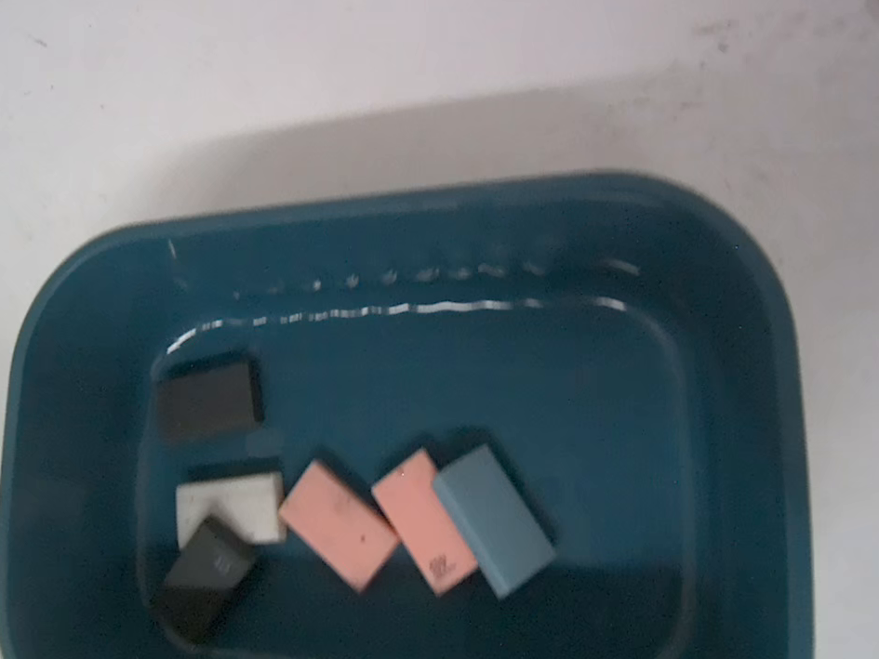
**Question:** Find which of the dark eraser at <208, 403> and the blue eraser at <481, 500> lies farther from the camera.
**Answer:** dark eraser

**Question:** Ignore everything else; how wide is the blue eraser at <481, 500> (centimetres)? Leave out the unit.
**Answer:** 2.4

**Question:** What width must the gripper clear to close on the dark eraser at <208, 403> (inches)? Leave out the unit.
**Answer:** 1.0

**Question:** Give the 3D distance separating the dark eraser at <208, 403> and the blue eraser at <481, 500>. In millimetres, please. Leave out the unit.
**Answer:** 118

